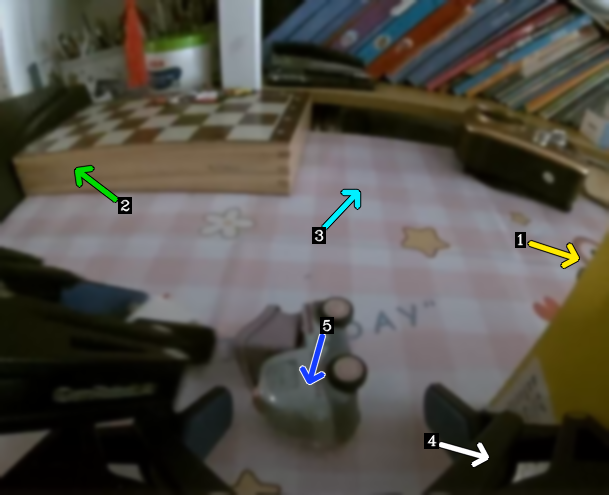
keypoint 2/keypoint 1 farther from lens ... keypoint 2
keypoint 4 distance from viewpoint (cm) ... 6.1
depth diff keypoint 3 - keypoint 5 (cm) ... 17.8
